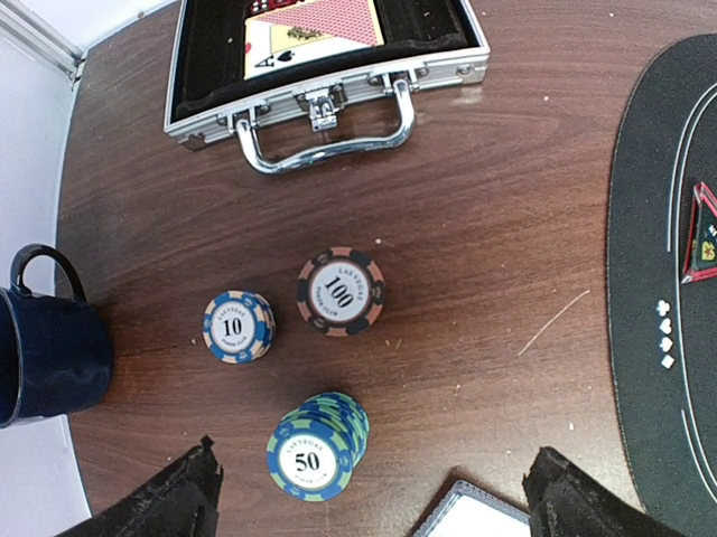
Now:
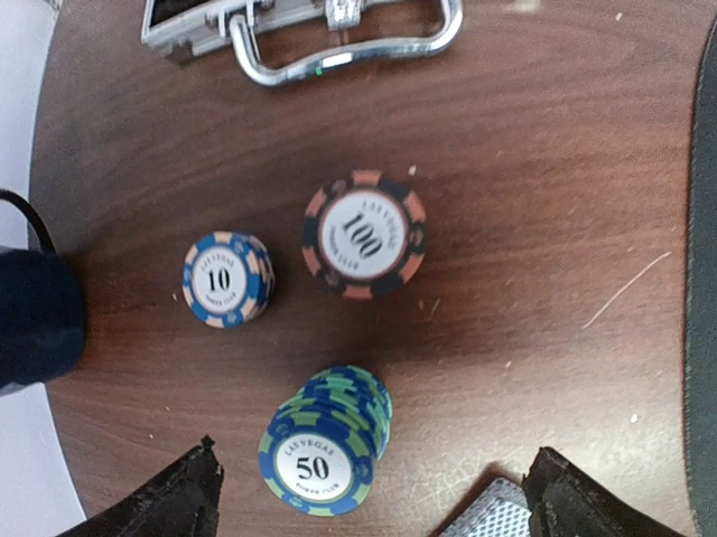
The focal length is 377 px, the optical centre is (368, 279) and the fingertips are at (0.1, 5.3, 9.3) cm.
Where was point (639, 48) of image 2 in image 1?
[562, 124]
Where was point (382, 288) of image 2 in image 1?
[354, 328]
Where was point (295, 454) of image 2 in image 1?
[294, 451]
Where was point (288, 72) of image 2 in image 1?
[283, 165]
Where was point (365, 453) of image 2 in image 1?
[346, 448]
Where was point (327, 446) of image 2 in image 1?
[318, 443]
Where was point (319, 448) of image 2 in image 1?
[312, 445]
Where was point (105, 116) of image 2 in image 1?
[128, 190]
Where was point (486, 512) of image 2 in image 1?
[449, 507]
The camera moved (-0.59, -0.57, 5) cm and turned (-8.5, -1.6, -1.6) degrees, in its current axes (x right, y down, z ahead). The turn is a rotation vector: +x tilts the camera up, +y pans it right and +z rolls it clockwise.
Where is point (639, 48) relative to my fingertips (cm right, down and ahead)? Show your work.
In image 1: (562, 124)
Lens distortion: too large to triangulate
Depth by eye: about 13.2 cm
Right of the camera: about 13.7 cm
Down from the camera: about -11.7 cm
Offset = (right, down, depth) - fingertips = (13.7, -11.7, 13.2) - (0.1, 5.3, 9.3) = (13.6, -17.0, 3.9) cm
Would the fingertips close on that exact spot? no
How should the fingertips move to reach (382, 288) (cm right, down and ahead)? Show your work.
In image 1: (354, 328)
Lens distortion: small
With the camera's turn undone = (354, 328) rotated by (8.5, 1.6, 1.6) degrees = (364, 272)
Shift in x = 364 - 382 = -18 px
Pixels from centre = 364 - 368 = -4 px
Depth = (focal length * move right - pixels from centre * move ahead) / shift = (377 * (-0.59) - (-4) * 5) / (-18) = (-222.43 - (-20)) / (-18) = -202.43 / (-18) = 11.2 cm
Right of the camera = (x - centre x) * depth / focal length = (382 - 368) * 11.2 / 377 = 0.4 cm
Down from the camera = (y - centre y) * depth / focal length = (288 - 279) * 11.2 / 377 = 0.3 cm
Offset = (right, down, depth) - fingertips = (0.4, 0.3, 11.2) - (0.1, 5.3, 9.3) = (0.3, -5.0, 1.9) cm
Would the fingertips close on that exact spot? no
